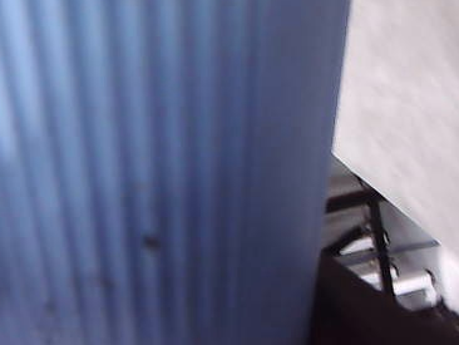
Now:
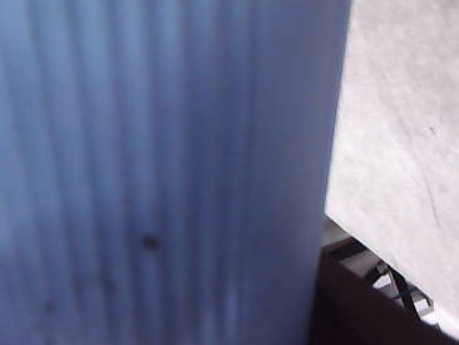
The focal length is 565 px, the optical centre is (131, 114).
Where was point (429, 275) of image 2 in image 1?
[446, 217]
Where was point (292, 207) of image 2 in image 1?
on the gripper
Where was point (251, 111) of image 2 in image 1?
moved
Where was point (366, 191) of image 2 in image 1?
[392, 125]
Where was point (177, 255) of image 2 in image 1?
moved
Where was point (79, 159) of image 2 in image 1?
moved
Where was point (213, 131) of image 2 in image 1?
moved
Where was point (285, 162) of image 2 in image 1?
moved
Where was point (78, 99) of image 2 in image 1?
moved
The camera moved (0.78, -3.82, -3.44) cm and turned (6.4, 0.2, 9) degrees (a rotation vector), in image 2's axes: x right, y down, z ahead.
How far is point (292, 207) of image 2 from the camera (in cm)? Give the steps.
Same point in image 1: it moves with the camera, so can't triangulate
Estimated depth: about 7.6 cm
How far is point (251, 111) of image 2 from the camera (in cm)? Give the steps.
Same point in image 1: it moved, so can't triangulate
Estimated depth: about 6.6 cm
